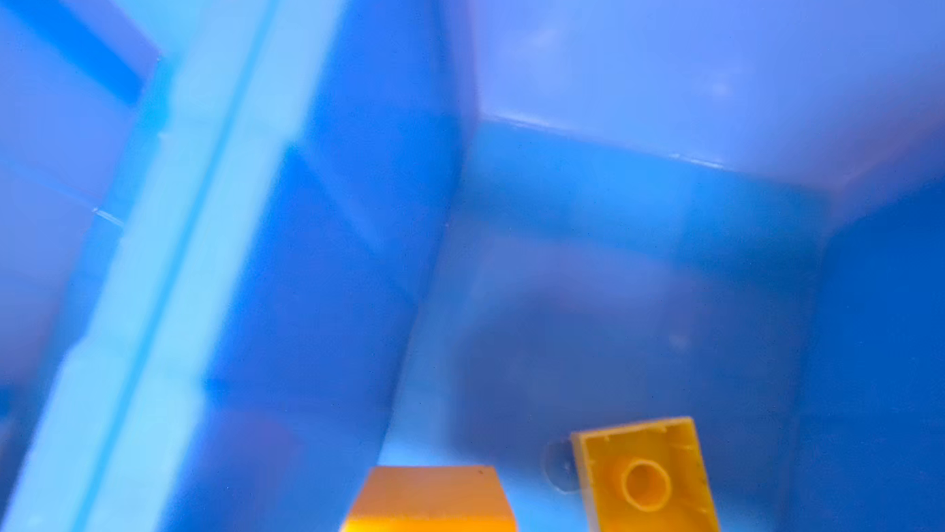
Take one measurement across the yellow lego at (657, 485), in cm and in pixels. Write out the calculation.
Physical size ≈ 3.3 cm
Edges: (584, 500), (706, 476)
Apparent size = √((706 − 584)² + (500 − 476)²) = 124 px
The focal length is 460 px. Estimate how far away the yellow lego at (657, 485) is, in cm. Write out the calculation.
Depth = focal length × physical size / apparent size = 460 × 3.3 / 124 = 12.2 cm
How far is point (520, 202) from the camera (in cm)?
17.1
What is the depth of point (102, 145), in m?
0.203
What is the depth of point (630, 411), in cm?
15.3
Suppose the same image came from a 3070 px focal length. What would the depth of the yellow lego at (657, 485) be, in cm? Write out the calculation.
Depth = focal length × physical size / apparent size = 3070 × 3.3 / 124 = 81.7 cm
